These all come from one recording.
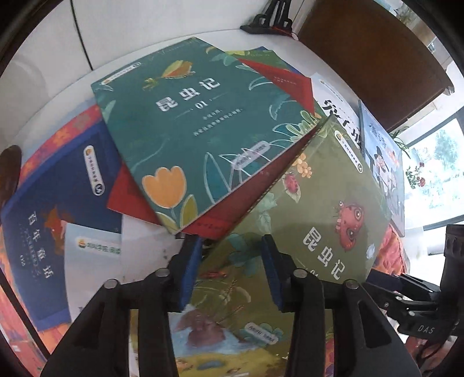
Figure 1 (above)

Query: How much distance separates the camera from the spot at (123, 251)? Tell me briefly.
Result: It's 11.2 centimeters away.
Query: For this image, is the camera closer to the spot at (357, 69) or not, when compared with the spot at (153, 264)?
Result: No
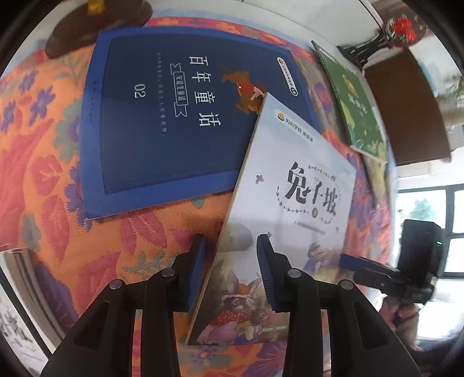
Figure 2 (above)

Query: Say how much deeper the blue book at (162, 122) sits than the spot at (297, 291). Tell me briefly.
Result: by 4.6 centimeters
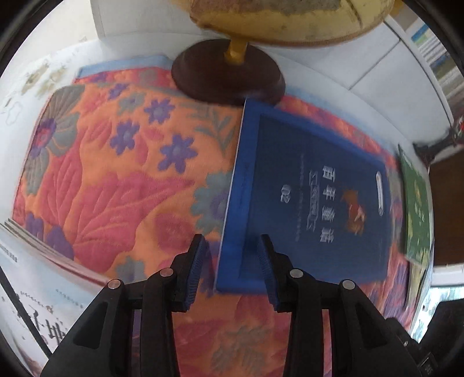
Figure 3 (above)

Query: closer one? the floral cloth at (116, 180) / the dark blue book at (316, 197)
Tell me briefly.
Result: The floral cloth, by the look of it.
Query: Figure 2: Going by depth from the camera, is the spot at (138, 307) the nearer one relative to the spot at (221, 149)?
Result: Yes
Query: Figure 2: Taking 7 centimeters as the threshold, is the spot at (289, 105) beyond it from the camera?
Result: Yes
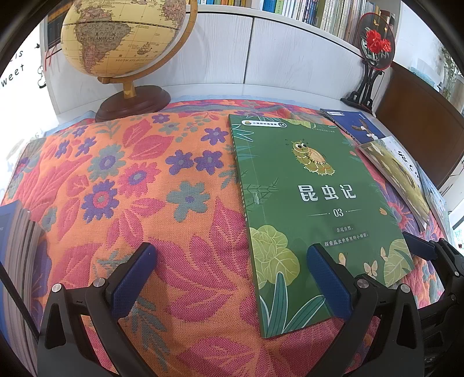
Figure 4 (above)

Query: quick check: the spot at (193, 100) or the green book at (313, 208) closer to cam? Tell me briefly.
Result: The green book at (313, 208) is in front.
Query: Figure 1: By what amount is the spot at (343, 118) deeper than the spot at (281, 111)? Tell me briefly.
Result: The gap is 4.6 centimeters.
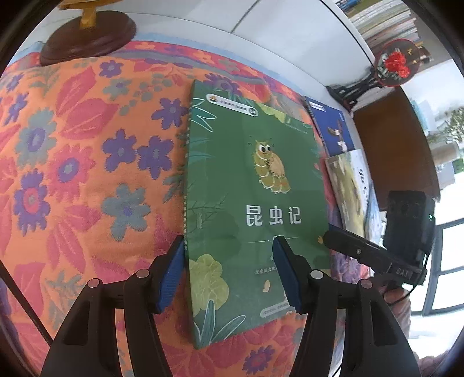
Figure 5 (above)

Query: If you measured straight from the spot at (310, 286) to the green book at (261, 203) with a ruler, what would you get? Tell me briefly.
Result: It's about 9.2 centimeters.
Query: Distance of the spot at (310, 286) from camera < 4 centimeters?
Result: No
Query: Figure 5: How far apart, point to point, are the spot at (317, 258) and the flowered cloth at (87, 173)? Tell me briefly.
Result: They're about 22.7 centimeters apart.
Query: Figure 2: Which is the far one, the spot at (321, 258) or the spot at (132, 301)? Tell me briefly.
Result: The spot at (321, 258) lies farther out.
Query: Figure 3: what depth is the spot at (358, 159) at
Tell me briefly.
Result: It's about 17.2 centimeters away.
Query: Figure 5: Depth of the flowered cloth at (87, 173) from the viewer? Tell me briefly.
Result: Roughly 9.0 centimeters.
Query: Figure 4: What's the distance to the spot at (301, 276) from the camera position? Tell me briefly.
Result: Approximately 10.1 centimeters.
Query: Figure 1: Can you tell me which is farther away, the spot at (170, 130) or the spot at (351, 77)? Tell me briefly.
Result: The farther one is the spot at (351, 77).
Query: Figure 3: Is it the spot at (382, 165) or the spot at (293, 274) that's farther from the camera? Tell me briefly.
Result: The spot at (382, 165) is further.
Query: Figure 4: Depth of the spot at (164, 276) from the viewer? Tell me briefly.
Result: Its depth is about 9.6 centimeters.
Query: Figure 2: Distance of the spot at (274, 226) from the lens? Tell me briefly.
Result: It's about 13.8 centimeters away.
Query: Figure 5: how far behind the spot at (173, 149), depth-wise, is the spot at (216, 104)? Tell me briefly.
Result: Around 2.3 centimeters, I think.
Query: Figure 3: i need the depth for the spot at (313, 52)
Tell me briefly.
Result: 20.1 centimeters, roughly.
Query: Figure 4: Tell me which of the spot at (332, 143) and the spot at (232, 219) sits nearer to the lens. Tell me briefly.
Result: The nearer one is the spot at (232, 219).
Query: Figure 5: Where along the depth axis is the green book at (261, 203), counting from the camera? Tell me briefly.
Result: 15.0 centimeters, roughly.
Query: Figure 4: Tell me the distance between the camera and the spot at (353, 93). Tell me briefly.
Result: Maybe 38.3 centimeters.
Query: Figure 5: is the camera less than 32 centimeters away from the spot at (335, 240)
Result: Yes
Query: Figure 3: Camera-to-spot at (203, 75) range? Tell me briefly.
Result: That's 14.9 centimeters.
